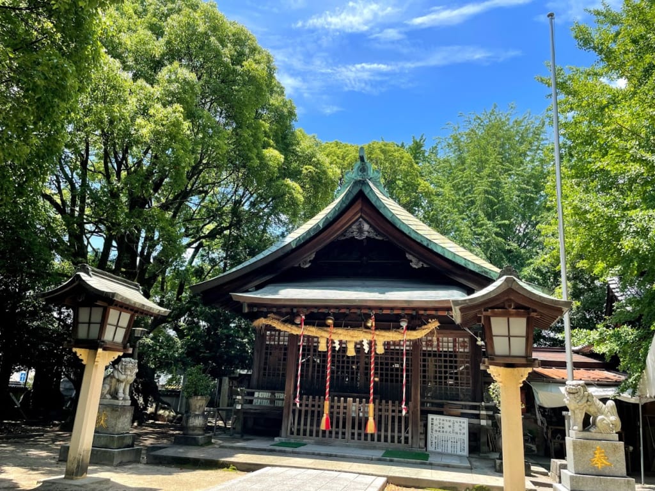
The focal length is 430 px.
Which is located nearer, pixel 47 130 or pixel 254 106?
pixel 47 130

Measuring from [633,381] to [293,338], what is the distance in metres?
7.75

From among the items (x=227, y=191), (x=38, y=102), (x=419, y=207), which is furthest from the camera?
(x=419, y=207)

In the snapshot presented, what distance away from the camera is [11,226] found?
451 inches

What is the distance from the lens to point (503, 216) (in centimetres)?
2492

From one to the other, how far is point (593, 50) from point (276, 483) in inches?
637

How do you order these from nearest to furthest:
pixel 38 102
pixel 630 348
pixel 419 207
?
1. pixel 38 102
2. pixel 630 348
3. pixel 419 207

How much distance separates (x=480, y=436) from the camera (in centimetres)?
1033

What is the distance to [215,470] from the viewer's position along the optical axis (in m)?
8.24

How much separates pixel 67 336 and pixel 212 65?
1049 centimetres

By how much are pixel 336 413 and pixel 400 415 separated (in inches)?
60.5

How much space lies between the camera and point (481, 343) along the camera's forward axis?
35.8 ft

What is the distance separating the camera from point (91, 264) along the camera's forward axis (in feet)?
54.5

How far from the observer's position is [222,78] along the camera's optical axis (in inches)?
593

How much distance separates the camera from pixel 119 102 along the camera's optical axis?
11594 mm

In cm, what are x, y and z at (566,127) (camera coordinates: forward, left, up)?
(1341, -737, 363)

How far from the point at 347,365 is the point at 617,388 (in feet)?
21.4

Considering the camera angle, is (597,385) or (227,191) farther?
(227,191)

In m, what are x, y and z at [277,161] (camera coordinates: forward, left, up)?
(15.97, 1.84, 3.08)

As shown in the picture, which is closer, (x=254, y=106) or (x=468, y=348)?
(x=468, y=348)

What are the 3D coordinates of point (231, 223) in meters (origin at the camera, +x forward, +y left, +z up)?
(17.31, 3.83, 0.87)

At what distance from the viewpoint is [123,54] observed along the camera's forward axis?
44.6 feet

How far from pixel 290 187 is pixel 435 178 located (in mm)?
16236
